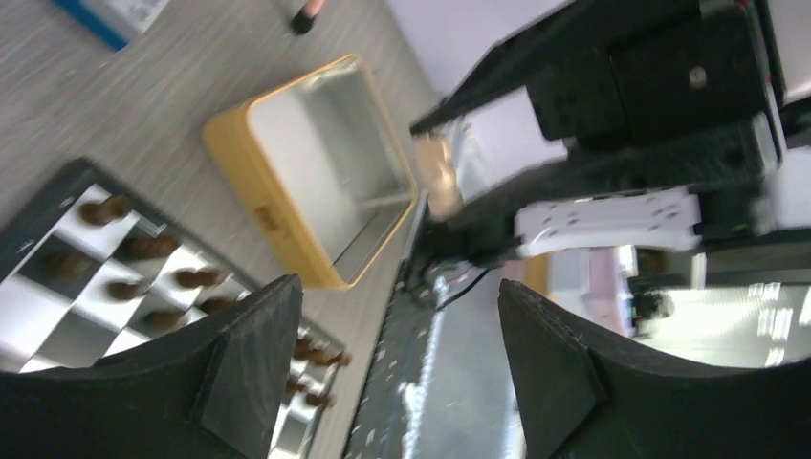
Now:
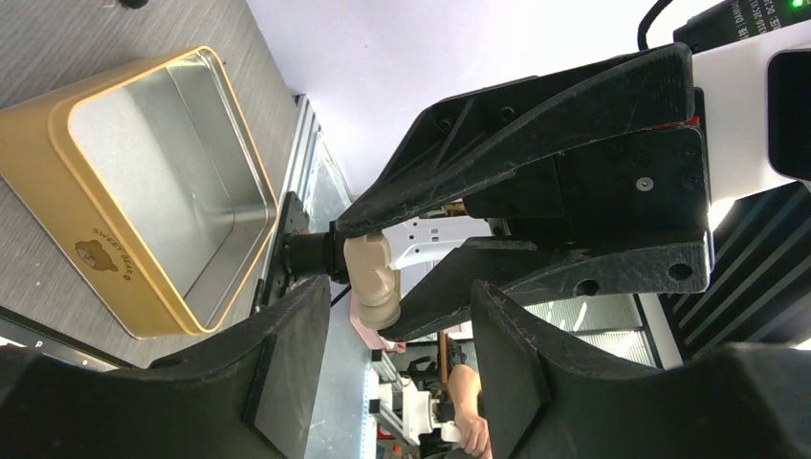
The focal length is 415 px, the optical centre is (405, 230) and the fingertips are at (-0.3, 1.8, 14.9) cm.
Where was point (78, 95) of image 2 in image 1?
[256, 97]
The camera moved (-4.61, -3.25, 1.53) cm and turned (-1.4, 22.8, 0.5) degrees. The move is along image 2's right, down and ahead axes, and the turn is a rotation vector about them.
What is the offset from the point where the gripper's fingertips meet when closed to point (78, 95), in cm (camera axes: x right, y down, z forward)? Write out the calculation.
Same point in image 1: (256, 97)
Lens distortion: small
Without the rotation = (256, 97) rotated by (1.4, -22.8, -0.5) degrees = (19, 49)
Disparity in x = 19 - 78 = -59 px
Pixels from centre = 19 - 405 = -386 px
Depth = (focal length · move right - pixels from centre · move ahead) / disparity = (415 · (-4.61) - (-386) · 1.53) / (-59) = (-1913.15 - (-590.58)) / (-59) = -1322.57 / (-59) = 22.4 cm
Right of the camera ≈ -17.9 cm
Down from the camera ≈ -7.4 cm
From the fingertips = (right, down, depth) - fingertips = (-17.9, -7.4, 22.4) - (-0.3, 1.8, 14.9) = (-17.6, -9.2, 7.5) cm
Between the fingers? no
